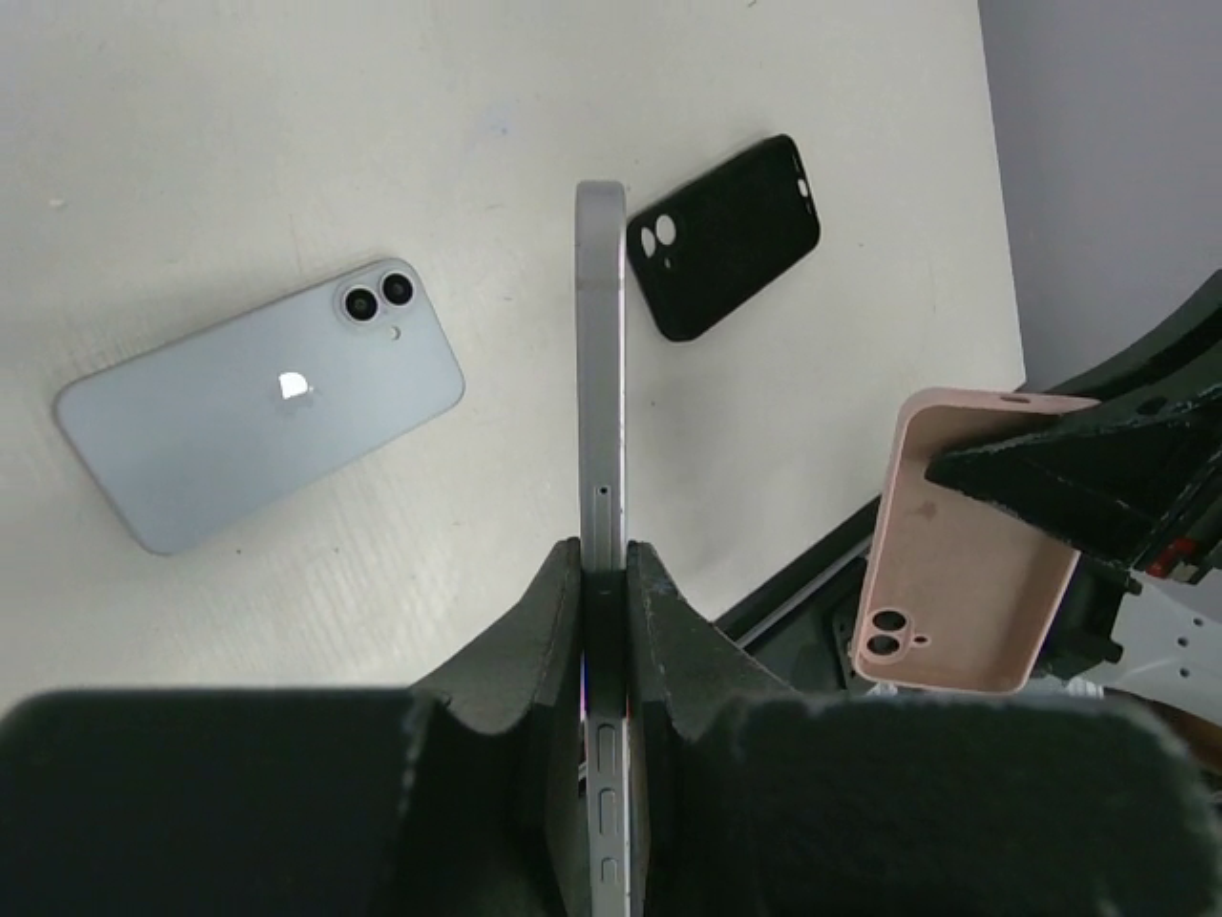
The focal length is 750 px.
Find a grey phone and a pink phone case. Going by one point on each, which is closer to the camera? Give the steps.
Grey phone: at (214, 425), depth ≈ 28.5 cm
Pink phone case: at (965, 583), depth ≈ 33.6 cm
Compare the depths: 28.5 < 33.6
Closer to the camera: grey phone
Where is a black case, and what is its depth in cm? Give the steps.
Position in the image: (745, 218)
Opposite edges: (694, 180), (757, 289)
Apparent span = √((757 − 694)² + (289 − 180)²) = 126 px
True span ≈ 7.6 cm
Depth = focal length × true span / apparent span = 750 × 7.6 / 126 = 45.2 cm
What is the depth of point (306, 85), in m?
0.300
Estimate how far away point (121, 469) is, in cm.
26.7
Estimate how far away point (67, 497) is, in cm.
26.1
